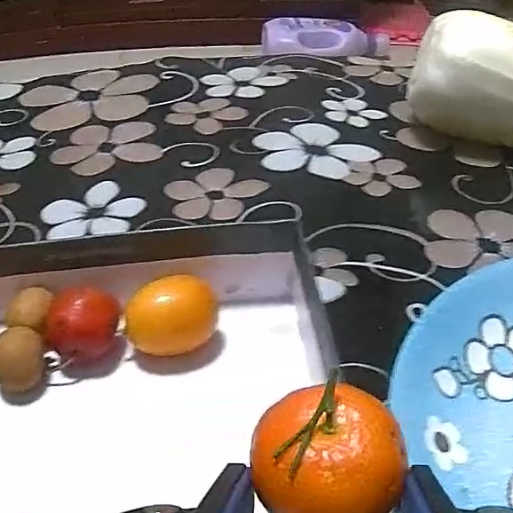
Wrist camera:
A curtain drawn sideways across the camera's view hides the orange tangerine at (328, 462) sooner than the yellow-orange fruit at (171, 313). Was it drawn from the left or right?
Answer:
right
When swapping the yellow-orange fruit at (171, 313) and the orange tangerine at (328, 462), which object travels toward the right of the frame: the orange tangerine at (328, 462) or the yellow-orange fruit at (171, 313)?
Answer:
the yellow-orange fruit
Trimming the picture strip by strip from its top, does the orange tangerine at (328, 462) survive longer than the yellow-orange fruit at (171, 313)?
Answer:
yes
